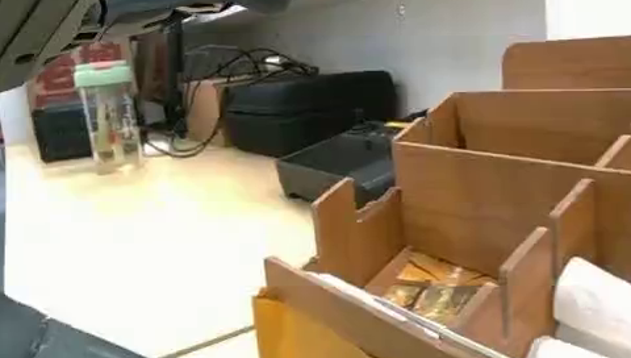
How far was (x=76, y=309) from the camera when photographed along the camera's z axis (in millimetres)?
363

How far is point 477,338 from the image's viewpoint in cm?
14.6

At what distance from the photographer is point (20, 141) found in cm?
121.5

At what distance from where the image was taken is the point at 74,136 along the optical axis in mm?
961

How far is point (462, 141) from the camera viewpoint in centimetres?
26.5

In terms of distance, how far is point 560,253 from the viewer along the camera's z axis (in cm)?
15.8

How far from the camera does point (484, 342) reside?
147 millimetres

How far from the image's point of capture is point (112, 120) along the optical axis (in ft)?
2.694
